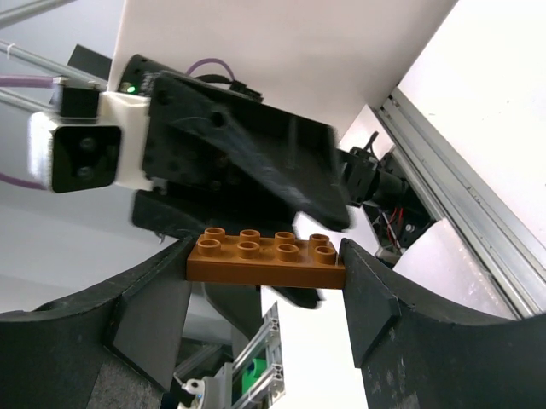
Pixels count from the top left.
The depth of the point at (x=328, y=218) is 137 millimetres.
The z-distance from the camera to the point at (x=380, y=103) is 785 millimetres.
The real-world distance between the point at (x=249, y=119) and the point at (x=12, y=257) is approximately 3333 millimetres.
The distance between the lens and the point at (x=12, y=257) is 2679 millimetres.
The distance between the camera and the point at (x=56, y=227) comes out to 2933 millimetres.
